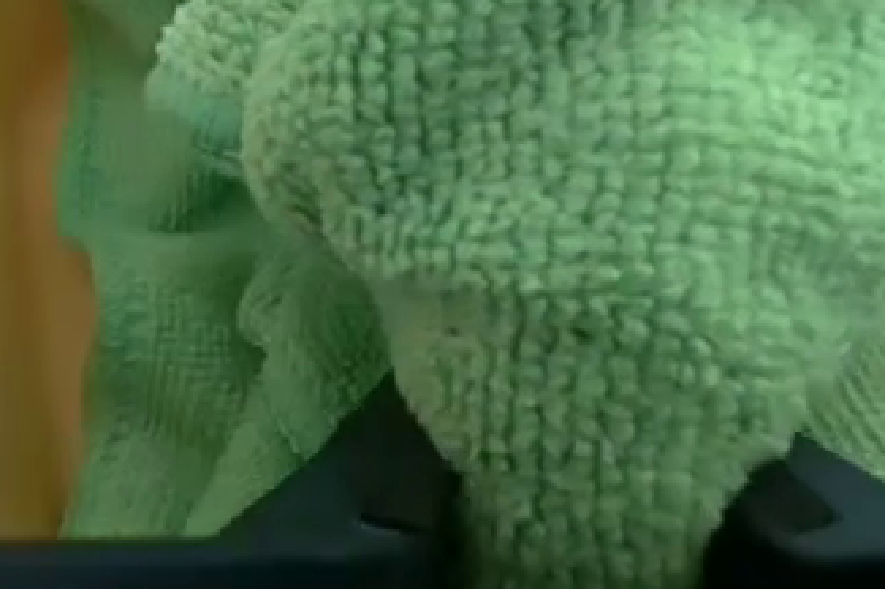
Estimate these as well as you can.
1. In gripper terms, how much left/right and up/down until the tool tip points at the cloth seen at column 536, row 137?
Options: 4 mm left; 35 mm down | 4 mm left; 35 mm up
4 mm left; 35 mm up
